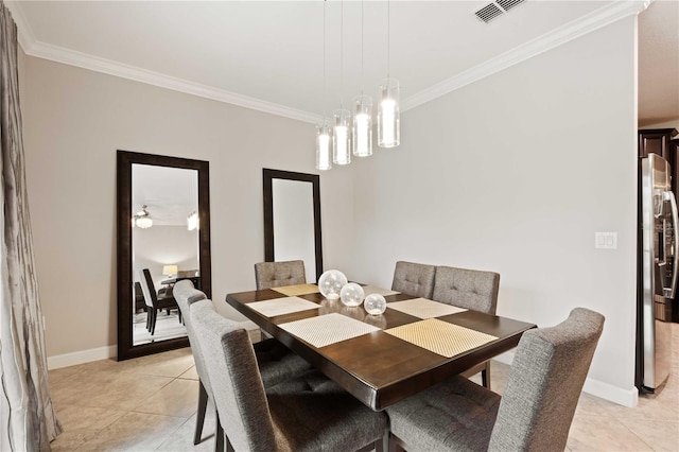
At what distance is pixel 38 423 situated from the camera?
5.14 ft

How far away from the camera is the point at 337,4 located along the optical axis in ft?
6.81

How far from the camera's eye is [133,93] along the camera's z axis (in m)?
2.94

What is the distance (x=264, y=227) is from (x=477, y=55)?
276cm

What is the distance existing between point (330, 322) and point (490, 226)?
2023 millimetres

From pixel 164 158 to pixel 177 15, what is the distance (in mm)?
1356

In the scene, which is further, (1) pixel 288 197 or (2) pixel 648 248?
(1) pixel 288 197

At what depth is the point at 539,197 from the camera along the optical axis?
99.0 inches

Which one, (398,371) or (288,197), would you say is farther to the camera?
(288,197)

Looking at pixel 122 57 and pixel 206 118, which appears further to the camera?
pixel 206 118

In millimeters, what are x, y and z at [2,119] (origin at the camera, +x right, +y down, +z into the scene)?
(-1718, -544, 1571)

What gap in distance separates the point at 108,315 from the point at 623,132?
4344mm

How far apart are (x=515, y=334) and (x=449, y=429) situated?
0.49m

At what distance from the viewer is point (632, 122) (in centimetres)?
205

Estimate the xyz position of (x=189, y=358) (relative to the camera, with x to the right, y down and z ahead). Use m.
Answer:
(-1.38, 1.22, 2.84)

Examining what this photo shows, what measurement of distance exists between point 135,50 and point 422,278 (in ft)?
9.83

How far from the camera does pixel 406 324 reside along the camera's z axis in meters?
1.47

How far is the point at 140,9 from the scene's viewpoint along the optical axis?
2.09m

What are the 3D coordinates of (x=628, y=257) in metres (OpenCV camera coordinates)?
(1.93, 0.21, 2.06)

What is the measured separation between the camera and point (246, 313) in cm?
181

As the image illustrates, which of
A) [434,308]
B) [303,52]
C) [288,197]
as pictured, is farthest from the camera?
[288,197]

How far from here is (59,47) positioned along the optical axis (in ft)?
8.32

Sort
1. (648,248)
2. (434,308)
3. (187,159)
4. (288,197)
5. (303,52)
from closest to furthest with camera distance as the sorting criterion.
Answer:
(434,308) → (648,248) → (303,52) → (187,159) → (288,197)
